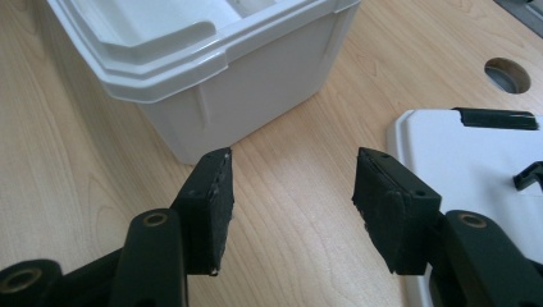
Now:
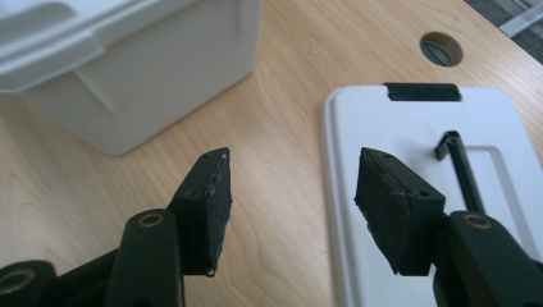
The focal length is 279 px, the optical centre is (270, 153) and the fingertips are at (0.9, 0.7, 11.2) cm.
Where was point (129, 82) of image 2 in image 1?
[230, 96]
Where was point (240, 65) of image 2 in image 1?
[314, 84]
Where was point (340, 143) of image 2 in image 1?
[414, 166]
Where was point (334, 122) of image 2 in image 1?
[407, 144]
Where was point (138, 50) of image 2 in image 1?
[249, 67]
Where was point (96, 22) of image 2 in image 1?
[230, 40]
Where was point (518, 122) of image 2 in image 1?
out of view
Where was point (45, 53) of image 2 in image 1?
[186, 67]
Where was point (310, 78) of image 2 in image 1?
[376, 99]
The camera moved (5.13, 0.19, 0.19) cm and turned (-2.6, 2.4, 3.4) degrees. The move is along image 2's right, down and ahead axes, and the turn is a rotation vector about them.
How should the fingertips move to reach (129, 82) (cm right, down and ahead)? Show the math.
In image 1: (230, 96)
Lens distortion: small
Corrected for the turn = (230, 96) rotated by (2.6, -2.4, -3.4) degrees = (214, 85)
Disparity in x = 214 − 129 = 85 px
Pixels from centre = 214 − 270 = -56 px
Depth = (focal length × move right − pixels from centre × move ahead) ÷ disparity = (279 × 5.13 − (-56) × 0.19) ÷ 85 = (1431.27 − (-10.64)) ÷ 85 = 1441.91 ÷ 85 = 17.0 cm
Right of the camera = (x − centre x) × depth ÷ focal length = (129 − 270) × 17.0 ÷ 279 = -8.6 cm
Down from the camera = (y − centre y) × depth ÷ focal length = (82 − 153) × 17.0 ÷ 279 = -4.3 cm
From the fingertips = (right, down, depth) − fingertips = (-8.6, -4.3, 17.0) − (0.9, 0.7, 11.2) = (-9.5, -5.0, 5.8) cm
Between the fingers? no
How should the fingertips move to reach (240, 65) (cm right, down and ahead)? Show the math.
In image 1: (314, 84)
Lens distortion: small
Corrected for the turn = (314, 84) rotated by (2.6, -2.4, -3.4) degrees = (298, 69)
Disparity in x = 298 − 240 = 58 px
Pixels from centre = 298 − 270 = 28 px
Depth = (focal length × move right − pixels from centre × move ahead) ÷ disparity = (279 × 5.13 − 28 × 0.19) ÷ 58 = (1431.27 − 5.32) ÷ 58 = 1425.95 ÷ 58 = 24.6 cm
Right of the camera = (x − centre x) × depth ÷ focal length = (240 − 270) × 24.6 ÷ 279 = -2.6 cm
Down from the camera = (y − centre y) × depth ÷ focal length = (65 − 153) × 24.6 ÷ 279 = -7.8 cm
From the fingertips = (right, down, depth) − fingertips = (-2.6, -7.8, 24.6) − (0.9, 0.7, 11.2) = (-3.5, -8.5, 13.4) cm
Between the fingers? no
